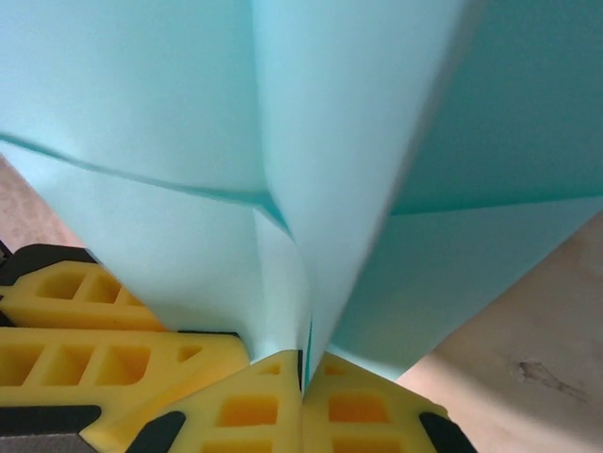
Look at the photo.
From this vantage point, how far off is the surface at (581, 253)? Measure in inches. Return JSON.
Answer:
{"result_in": 2.6}
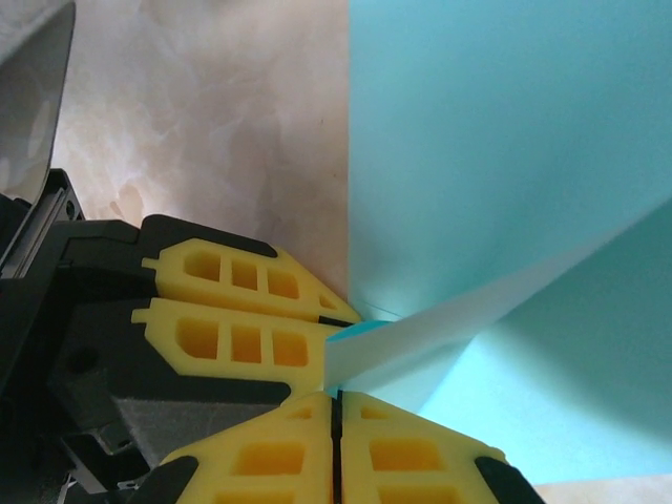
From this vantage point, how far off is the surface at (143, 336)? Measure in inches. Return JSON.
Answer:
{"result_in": 3.6}
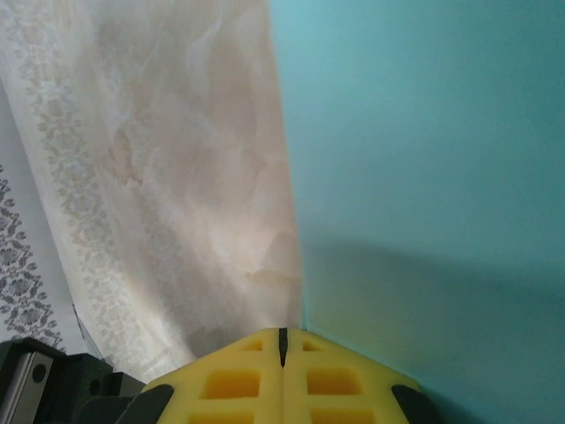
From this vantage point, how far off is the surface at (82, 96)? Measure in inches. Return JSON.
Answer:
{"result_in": 7.8}
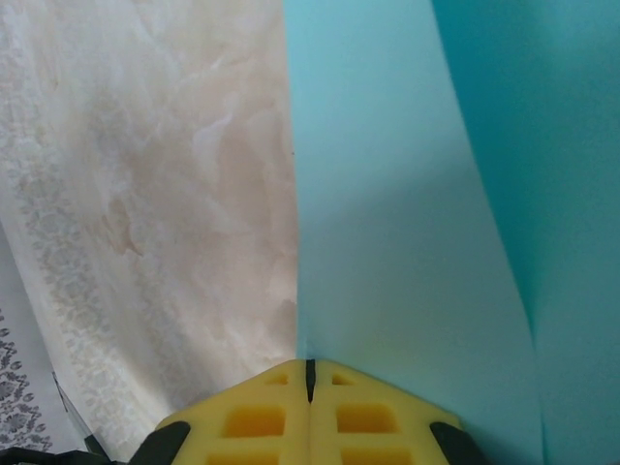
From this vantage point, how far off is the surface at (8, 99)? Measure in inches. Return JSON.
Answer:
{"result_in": 10.6}
